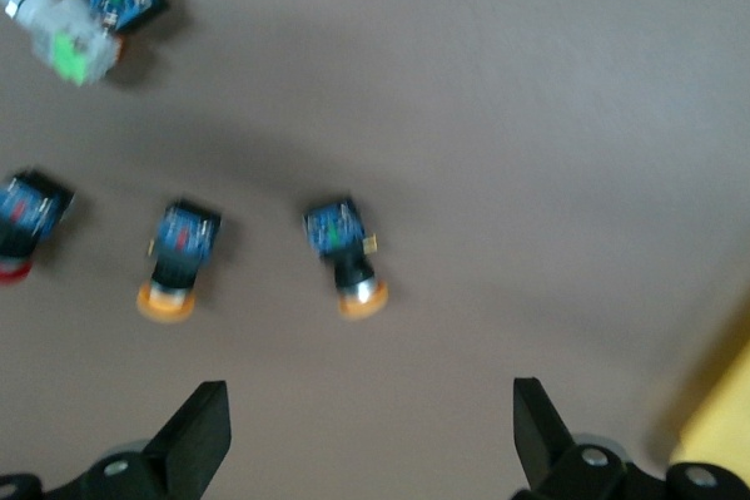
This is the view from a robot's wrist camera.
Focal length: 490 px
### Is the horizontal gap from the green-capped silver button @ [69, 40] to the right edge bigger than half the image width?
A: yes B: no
A

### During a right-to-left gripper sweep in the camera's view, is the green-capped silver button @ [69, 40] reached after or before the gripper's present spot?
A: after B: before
A

